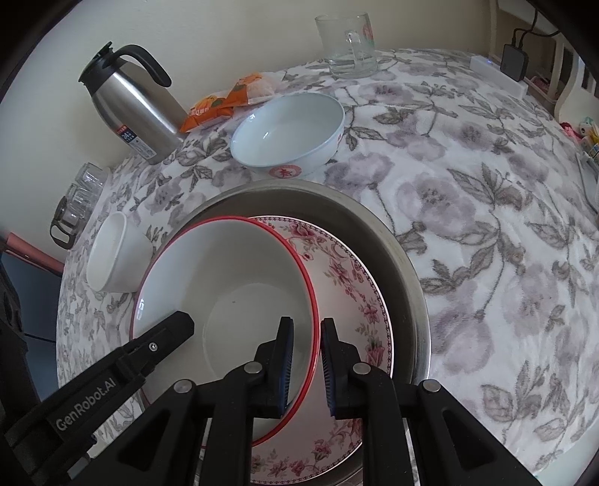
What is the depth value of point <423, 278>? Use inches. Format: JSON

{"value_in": 6.3}

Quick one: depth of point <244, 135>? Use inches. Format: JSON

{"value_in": 8.2}

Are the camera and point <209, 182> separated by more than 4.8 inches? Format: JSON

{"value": true}

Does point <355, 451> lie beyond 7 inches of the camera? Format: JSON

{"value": false}

